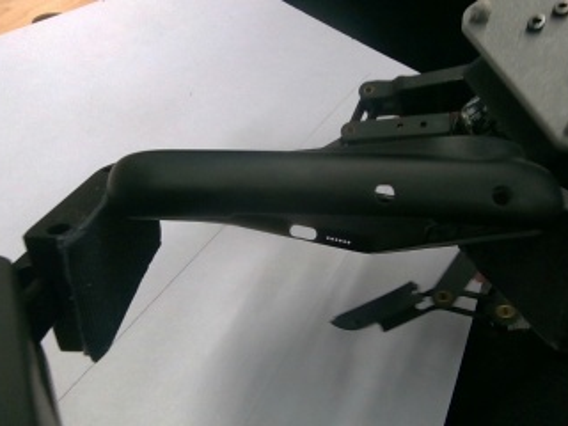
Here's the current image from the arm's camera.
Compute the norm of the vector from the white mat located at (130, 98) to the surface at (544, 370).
It's about 408 mm.

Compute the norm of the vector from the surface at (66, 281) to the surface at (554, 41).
It's about 146 mm.

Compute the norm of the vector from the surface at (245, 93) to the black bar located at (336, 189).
It's about 358 mm.

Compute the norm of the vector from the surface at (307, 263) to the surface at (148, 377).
It's about 135 mm.

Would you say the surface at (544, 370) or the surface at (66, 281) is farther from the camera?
I think the surface at (544, 370).

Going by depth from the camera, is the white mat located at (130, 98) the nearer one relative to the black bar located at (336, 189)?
No

